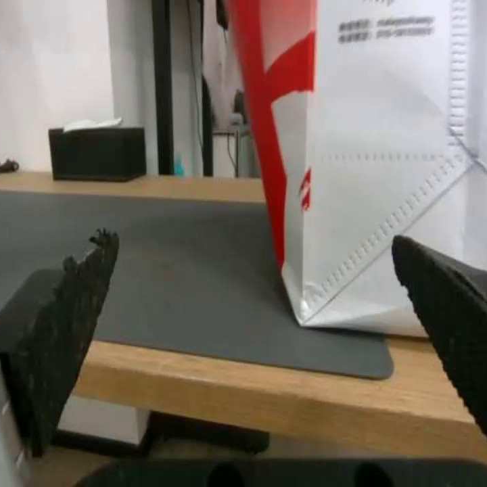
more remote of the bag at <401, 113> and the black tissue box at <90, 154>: The black tissue box
